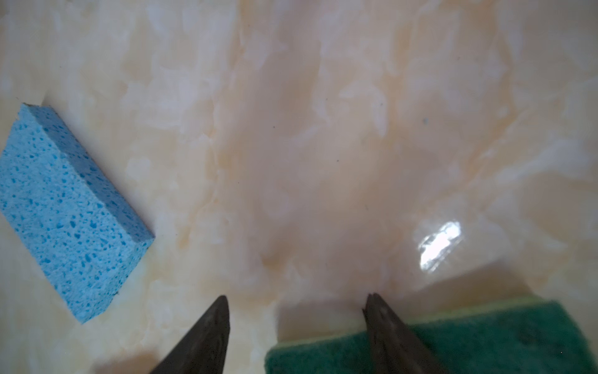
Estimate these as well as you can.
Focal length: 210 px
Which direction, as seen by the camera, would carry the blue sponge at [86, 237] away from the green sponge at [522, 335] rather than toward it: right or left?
left
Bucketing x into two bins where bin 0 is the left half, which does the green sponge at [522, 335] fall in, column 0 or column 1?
column 1
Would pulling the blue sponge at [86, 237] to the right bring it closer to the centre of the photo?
yes
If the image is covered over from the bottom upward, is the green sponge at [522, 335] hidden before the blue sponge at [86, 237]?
yes
